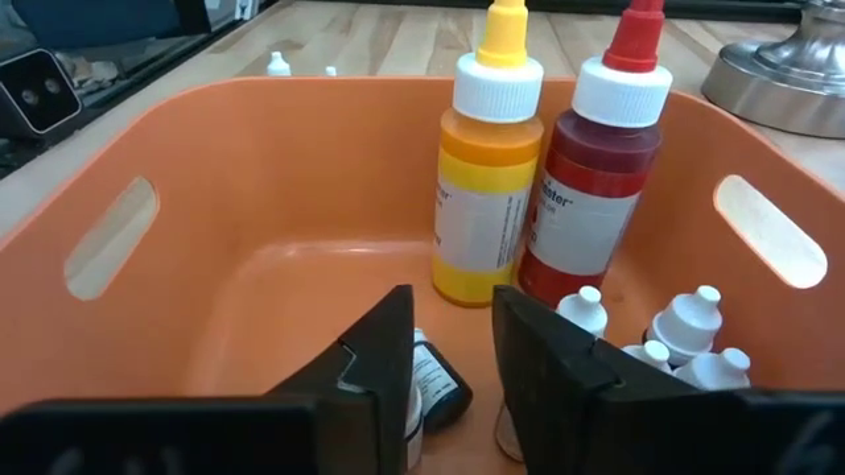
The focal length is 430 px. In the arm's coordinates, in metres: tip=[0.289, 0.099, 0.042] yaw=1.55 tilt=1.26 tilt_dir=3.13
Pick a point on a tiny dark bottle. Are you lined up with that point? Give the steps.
Tiny dark bottle: pixel (440, 380)
Going straight down, the gripper lands at: (458, 387)
Offset right in the picture ≈ -0.005 m
Offset up in the picture ≈ 0.002 m
Picture right, in the arm's axes = (cos(yaw), sin(yaw)) = (cos(1.55), sin(1.55)) = (0.021, 1.000)
Picture up, in the arm's axes = (-sin(yaw), cos(yaw)) = (-1.000, 0.021)
Move = offset right · picture right + offset up · picture up = -0.005 · (0.021, 1.000) + 0.002 · (-1.000, 0.021) = (-0.002, -0.005) m
Goal = tip + move = (0.289, 0.099) + (-0.002, -0.005) = (0.287, 0.094) m
Length of the move = √((-0.002)² + (-0.005)²) = 0.005 m
Lined up (within 0.02 m)? 0.005 < 0.02, so yes
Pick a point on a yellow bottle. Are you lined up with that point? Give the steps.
Yellow bottle: pixel (487, 185)
Going straight down, the gripper lands at: (458, 387)
Offset right in the picture ≈ 0.012 m
Offset up in the picture ≈ 0.047 m
Picture right, in the arm's axes = (cos(yaw), sin(yaw)) = (cos(1.55), sin(1.55)) = (0.021, 1.000)
Picture up, in the arm's axes = (-sin(yaw), cos(yaw)) = (-1.000, 0.021)
Move = offset right · picture right + offset up · picture up = 0.012 · (0.021, 1.000) + 0.047 · (-1.000, 0.021) = (-0.047, 0.013) m
Goal = tip + move = (0.289, 0.099) + (-0.047, 0.013) = (0.242, 0.112) m
Length of the move = √((-0.047)² + 0.013²) = 0.049 m
Lined up (within 0.02 m)? 0.049 ≥ 0.02, so no
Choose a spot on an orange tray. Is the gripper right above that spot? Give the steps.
Orange tray: pixel (264, 172)
Going straight down, the gripper lands at: (458, 387)
Offset right in the picture ≈ -0.077 m
Offset up in the picture ≈ 0.086 m
Picture right, in the arm's axes = (cos(yaw), sin(yaw)) = (cos(1.55), sin(1.55)) = (0.021, 1.000)
Picture up, in the arm's axes = (-sin(yaw), cos(yaw)) = (-1.000, 0.021)
Move = offset right · picture right + offset up · picture up = -0.077 · (0.021, 1.000) + 0.086 · (-1.000, 0.021) = (-0.088, -0.075) m
Goal = tip + move = (0.289, 0.099) + (-0.088, -0.075) = (0.201, 0.024) m
Length of the move = √((-0.088)² + (-0.075)²) = 0.116 m
Lined up (within 0.02 m)? 0.116 ≥ 0.02, so no
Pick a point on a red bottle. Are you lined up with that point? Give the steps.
Red bottle: pixel (596, 185)
Going straight down, the gripper lands at: (458, 387)
Offset right in the picture ≈ 0.047 m
Offset up in the picture ≈ 0.047 m
Picture right, in the arm's axes = (cos(yaw), sin(yaw)) = (cos(1.55), sin(1.55)) = (0.021, 1.000)
Picture up, in the arm's axes = (-sin(yaw), cos(yaw)) = (-1.000, 0.021)
Move = offset right · picture right + offset up · picture up = 0.047 · (0.021, 1.000) + 0.047 · (-1.000, 0.021) = (-0.046, 0.048) m
Goal = tip + move = (0.289, 0.099) + (-0.046, 0.048) = (0.243, 0.147) m
Length of the move = √((-0.046)² + 0.048²) = 0.066 m
Lined up (within 0.02 m)? 0.066 ≥ 0.02, so no
